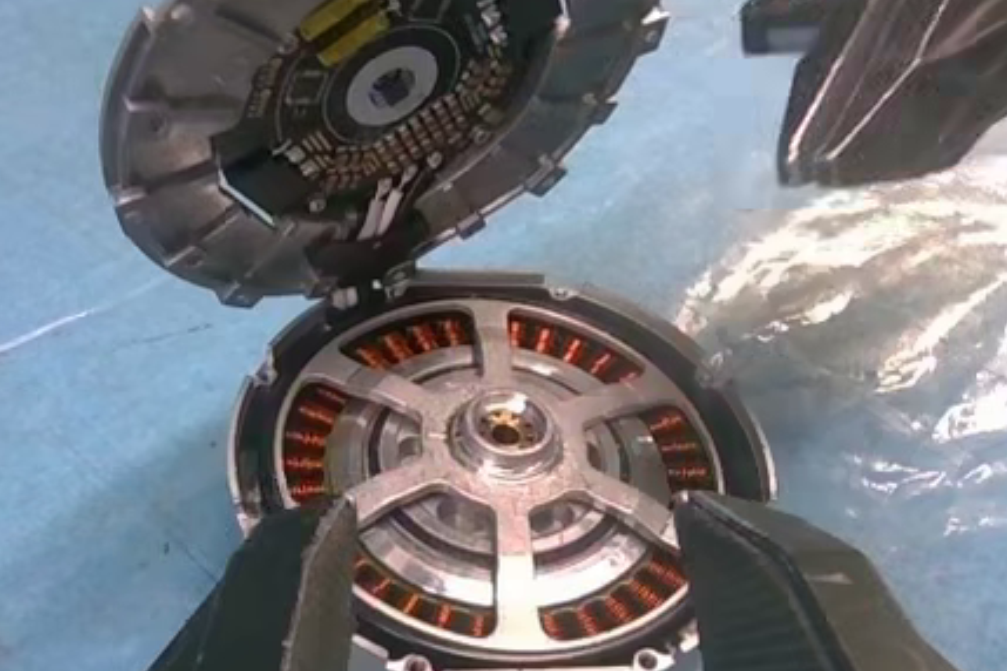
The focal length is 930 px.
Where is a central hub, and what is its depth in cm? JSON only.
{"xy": [503, 428], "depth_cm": 17.3}
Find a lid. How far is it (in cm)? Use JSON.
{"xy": [379, 59], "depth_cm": 13.5}
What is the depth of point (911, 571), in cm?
18.5
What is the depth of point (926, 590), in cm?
18.2
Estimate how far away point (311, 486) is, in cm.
16.7
